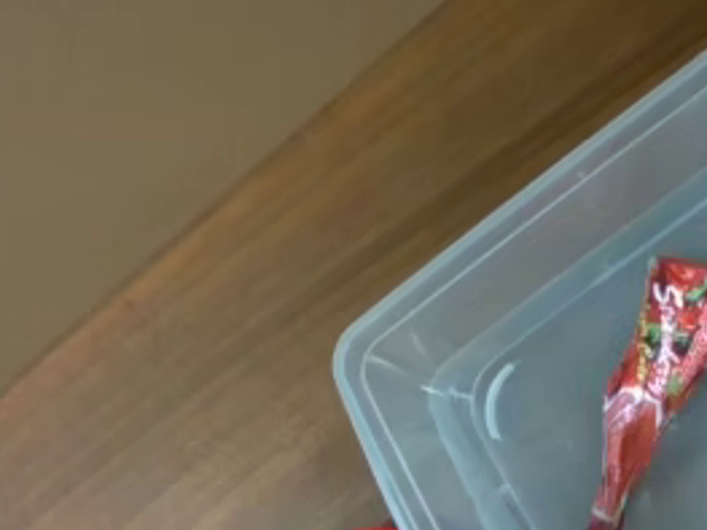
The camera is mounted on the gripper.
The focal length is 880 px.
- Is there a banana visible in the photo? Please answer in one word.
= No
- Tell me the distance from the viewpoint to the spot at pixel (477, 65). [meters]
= 0.509
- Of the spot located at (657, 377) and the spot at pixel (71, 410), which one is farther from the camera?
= spot at pixel (71, 410)
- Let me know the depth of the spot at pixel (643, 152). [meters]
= 0.358
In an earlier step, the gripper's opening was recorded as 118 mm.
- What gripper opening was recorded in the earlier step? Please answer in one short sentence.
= The recorded gripper opening was 118 mm.
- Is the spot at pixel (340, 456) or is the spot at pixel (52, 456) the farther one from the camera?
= spot at pixel (52, 456)
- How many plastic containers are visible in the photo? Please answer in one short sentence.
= There is one plastic container visible.
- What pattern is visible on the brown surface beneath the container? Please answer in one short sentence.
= The surface has a streaked wood-grain pattern.
